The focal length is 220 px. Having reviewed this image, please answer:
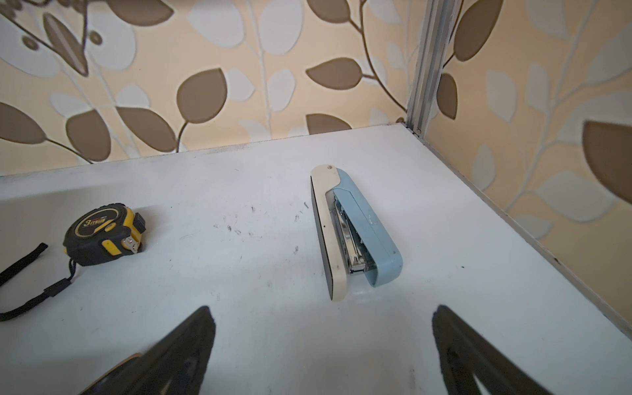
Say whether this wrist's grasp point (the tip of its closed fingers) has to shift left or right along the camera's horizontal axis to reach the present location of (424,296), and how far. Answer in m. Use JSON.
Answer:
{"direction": "right", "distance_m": 0.091}

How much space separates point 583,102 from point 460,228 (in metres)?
0.172

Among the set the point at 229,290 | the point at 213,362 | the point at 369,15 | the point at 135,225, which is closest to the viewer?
the point at 213,362

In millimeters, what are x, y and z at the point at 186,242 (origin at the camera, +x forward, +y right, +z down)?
(258, -159, 54)

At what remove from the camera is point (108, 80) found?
14.61 inches

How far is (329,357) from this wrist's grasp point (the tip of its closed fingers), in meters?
0.098

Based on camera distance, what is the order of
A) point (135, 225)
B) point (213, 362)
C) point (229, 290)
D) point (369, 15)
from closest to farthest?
1. point (213, 362)
2. point (229, 290)
3. point (135, 225)
4. point (369, 15)

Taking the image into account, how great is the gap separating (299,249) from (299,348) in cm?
8.9

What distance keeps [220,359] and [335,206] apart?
6.24 inches

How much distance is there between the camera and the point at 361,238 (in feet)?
0.669

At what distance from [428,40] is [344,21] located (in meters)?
0.156

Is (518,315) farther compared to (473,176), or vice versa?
(473,176)

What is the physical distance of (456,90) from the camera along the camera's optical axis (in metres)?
0.395

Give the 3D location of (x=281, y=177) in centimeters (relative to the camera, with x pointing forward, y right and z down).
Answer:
(34.6, -6.4, -2.2)

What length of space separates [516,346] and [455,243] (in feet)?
0.302

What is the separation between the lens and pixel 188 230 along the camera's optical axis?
10.70 inches

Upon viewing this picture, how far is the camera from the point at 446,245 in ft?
0.770

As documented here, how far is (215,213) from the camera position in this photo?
0.959 ft

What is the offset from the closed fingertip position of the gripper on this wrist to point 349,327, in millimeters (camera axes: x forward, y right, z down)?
(86, 23, 53)

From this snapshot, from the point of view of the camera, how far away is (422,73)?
17.12 inches

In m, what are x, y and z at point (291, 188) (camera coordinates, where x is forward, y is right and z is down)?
(0.322, -0.045, -0.005)

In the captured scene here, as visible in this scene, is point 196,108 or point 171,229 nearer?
point 171,229

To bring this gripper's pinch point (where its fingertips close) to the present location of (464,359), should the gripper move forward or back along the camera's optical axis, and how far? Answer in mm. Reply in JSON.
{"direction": "back", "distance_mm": 21}

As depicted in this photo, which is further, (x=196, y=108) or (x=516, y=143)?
(x=196, y=108)

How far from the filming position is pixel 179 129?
43.4cm

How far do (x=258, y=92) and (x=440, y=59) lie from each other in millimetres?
346

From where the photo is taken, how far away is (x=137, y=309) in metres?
0.202
